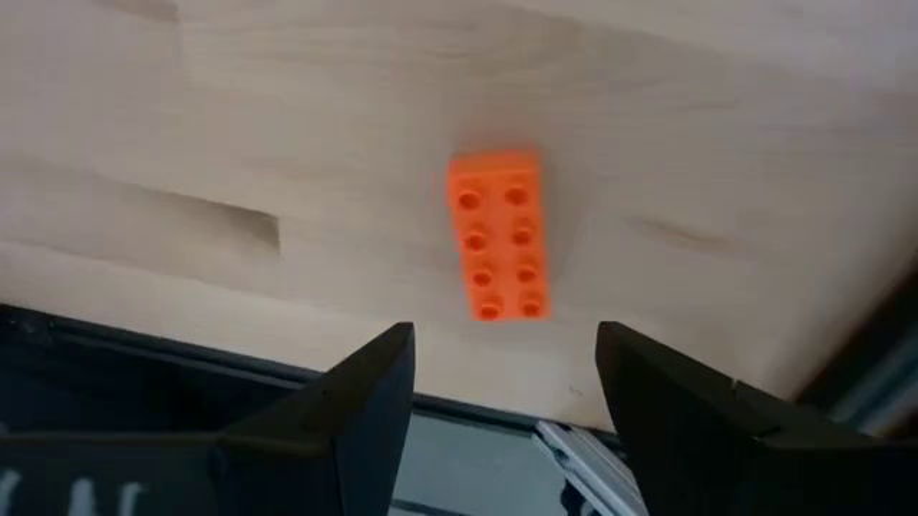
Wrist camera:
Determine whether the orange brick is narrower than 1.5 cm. no
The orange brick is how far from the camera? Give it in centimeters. approx. 16.2 cm
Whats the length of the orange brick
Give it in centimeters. approx. 6.4 cm
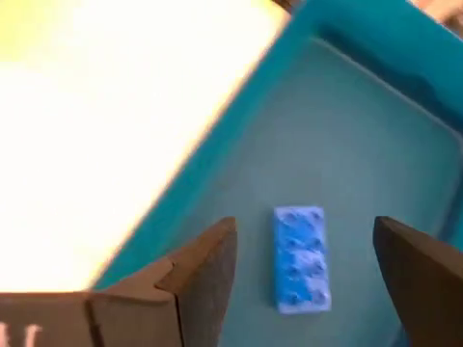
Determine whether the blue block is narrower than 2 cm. no
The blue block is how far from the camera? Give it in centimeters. approx. 18.6 cm
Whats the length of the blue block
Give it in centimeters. approx. 6.3 cm
